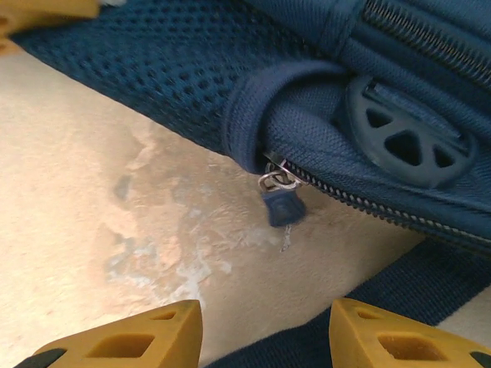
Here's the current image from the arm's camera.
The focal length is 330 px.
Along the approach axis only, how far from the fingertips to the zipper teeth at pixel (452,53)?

11 millimeters

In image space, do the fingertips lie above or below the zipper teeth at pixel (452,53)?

below

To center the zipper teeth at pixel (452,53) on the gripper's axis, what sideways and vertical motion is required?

right by 41 millimeters, up by 69 millimeters

